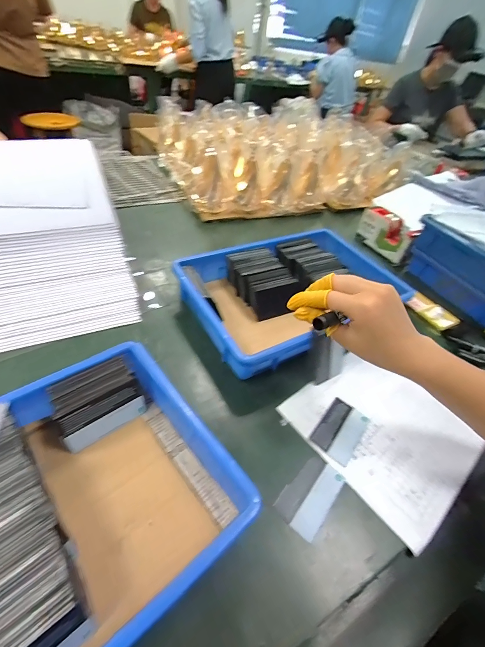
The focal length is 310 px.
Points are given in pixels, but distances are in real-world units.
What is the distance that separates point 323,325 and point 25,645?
1.033 ft

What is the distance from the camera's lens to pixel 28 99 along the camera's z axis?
5.776 ft

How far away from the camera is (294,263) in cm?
59.0

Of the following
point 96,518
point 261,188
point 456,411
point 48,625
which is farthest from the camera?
point 261,188

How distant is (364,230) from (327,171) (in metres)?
0.27

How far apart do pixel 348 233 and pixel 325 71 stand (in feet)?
6.46

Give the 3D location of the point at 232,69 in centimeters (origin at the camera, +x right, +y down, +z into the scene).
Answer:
(-6.5, -173.2, 210.7)

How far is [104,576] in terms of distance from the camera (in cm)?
26.5

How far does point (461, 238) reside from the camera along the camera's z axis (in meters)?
0.55

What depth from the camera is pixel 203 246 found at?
0.75m

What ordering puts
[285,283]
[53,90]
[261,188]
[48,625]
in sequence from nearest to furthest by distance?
[48,625] < [285,283] < [261,188] < [53,90]

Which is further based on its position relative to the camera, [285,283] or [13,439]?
[285,283]

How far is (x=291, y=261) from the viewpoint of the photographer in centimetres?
59.0

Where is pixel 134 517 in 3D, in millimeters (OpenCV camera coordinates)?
(-106, 190, 302)

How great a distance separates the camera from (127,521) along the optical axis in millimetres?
299

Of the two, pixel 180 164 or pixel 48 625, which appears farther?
pixel 180 164

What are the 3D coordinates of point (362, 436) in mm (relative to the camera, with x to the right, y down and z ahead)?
(156, 146, 401)

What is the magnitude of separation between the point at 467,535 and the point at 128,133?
2771 mm

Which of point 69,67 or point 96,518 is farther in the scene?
point 69,67

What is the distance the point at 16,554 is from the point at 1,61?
7.537 ft

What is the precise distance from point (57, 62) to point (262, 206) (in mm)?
2006

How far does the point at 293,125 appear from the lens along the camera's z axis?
100.1 cm

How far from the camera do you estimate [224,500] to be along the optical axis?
317mm
